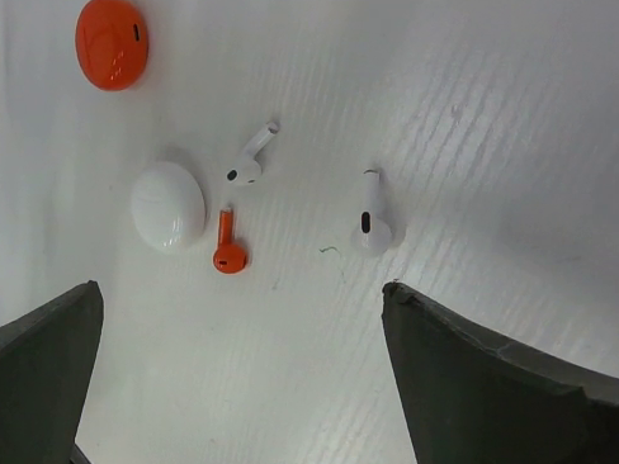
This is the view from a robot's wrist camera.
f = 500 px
[request] Tapping the orange disc located at 110,31 on its right edge sends it which way, toward the centre or away from the centre of the image?
[reply] Away from the centre.
[request] Turning the picture a quarter turn clockwise, is the orange disc located at 110,31 then below or above the white earbud located at 245,171?
[reply] Above.
[request] Printing this photo line by line beginning at the top, would the orange earbud located at 228,256 start printing earlier than the white earbud located at 245,171?
[reply] No.
